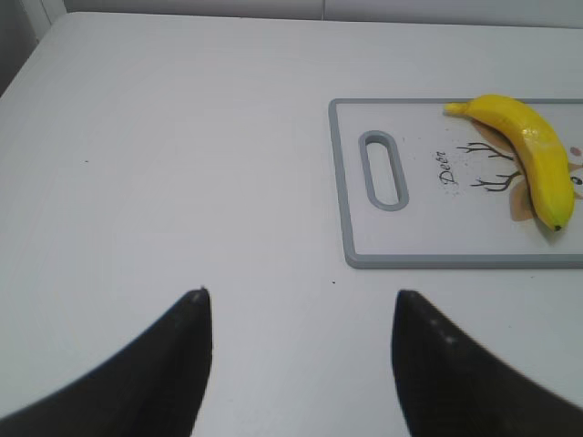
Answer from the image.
From the camera's own point of view, is the deer drawing at (496, 145) toward its left or right? Answer: right
Would a small rightward step of the gripper, as seen by the wrist camera, shrink its side-to-side gap to the banana at (537, 145)? Answer: yes
Which way must the camera pan, right or left, for the deer drawing at (496, 145) to arrive at the middle of the frame? Answer: right
